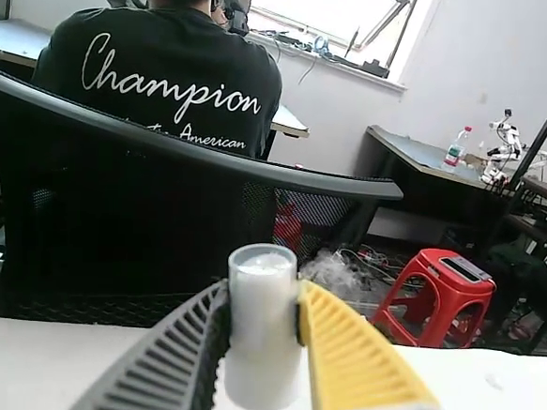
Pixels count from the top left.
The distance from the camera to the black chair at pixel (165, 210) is 58.4 cm.
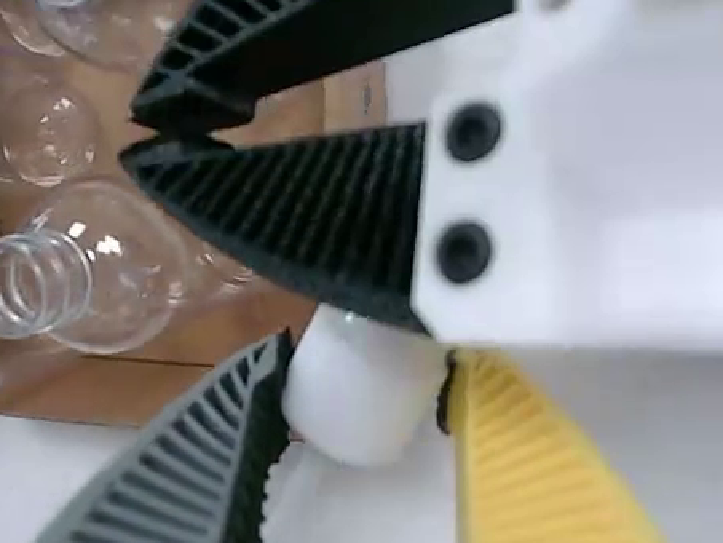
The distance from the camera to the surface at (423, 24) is 10.3 cm.
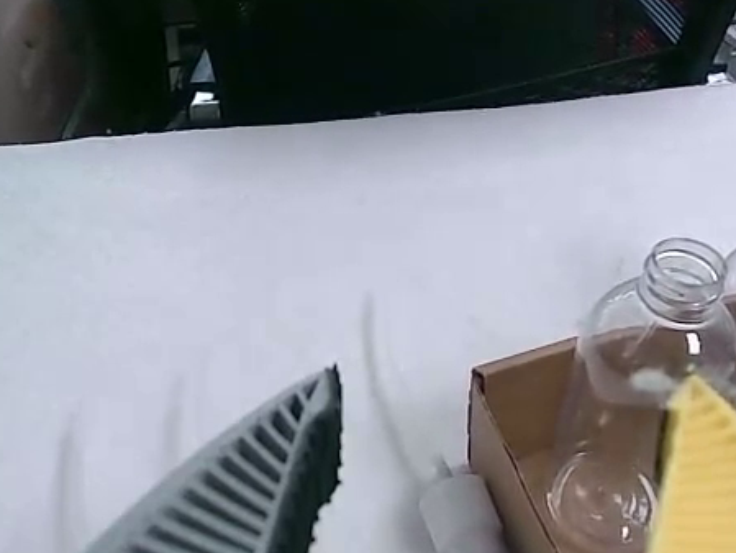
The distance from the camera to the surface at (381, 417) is 28.2 cm.
